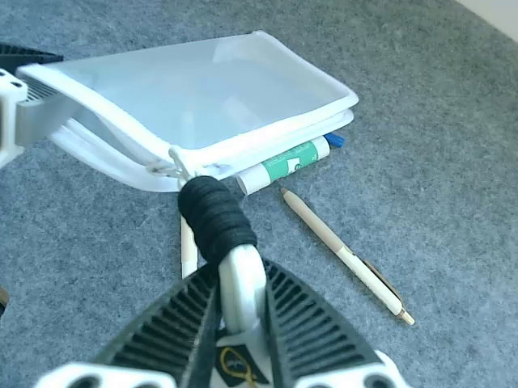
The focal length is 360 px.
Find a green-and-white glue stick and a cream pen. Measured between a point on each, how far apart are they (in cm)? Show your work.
Green-and-white glue stick: pixel (290, 166), depth: about 30.4 cm
Cream pen: pixel (344, 255), depth: about 29.3 cm
Offset across the image: about 8.4 cm
Depth offset = 30.4 - 29.3 = 1.1 cm
Total distance = sqrt(offset across the image^2 + depth offset^2) = sqrt(8.4^2 + 1.1^2) = 8.5 cm
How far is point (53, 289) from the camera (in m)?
0.26
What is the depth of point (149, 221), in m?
0.29
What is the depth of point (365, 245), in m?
0.31
